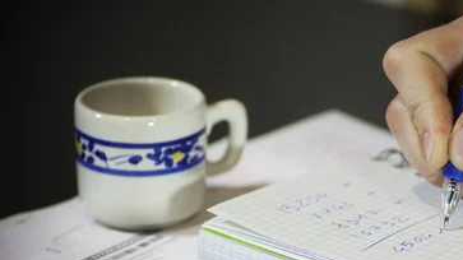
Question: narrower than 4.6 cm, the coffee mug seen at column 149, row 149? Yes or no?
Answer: No

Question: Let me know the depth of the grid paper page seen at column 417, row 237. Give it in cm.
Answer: ~55.1 cm

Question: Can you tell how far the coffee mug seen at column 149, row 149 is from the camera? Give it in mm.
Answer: ~581 mm

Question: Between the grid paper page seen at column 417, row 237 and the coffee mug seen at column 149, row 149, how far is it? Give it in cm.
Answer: ~12.8 cm

